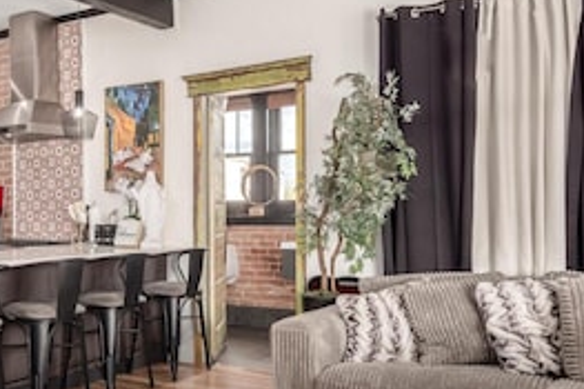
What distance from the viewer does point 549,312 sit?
11.4 feet

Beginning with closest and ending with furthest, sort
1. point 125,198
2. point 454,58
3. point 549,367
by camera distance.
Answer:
point 549,367
point 454,58
point 125,198

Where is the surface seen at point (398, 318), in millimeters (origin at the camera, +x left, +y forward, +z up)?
(-523, 3668, -636)

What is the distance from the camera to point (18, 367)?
4188 millimetres

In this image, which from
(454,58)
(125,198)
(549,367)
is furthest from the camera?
(125,198)

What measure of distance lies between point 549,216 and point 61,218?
13.4 feet

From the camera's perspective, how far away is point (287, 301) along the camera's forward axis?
22.2 feet

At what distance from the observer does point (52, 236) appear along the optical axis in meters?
6.23

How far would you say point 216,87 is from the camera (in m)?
5.31

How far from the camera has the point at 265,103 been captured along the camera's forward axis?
703 centimetres

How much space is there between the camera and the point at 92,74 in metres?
5.98

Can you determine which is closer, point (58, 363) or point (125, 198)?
point (58, 363)

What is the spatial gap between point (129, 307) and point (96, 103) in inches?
85.5

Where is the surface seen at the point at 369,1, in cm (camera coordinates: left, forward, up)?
(-49, 476, 129)

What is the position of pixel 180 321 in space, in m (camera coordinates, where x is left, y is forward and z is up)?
(0.88, 5.32, -0.98)

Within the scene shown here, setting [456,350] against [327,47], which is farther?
[327,47]

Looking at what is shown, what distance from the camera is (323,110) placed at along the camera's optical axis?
4878 mm

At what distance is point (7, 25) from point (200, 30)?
2.18 meters

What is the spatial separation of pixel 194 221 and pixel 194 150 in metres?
0.56

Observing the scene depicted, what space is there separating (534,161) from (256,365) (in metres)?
2.47

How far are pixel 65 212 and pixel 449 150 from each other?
3.50 metres

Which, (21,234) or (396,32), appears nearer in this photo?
(396,32)

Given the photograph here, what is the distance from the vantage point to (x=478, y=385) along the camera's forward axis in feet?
10.4
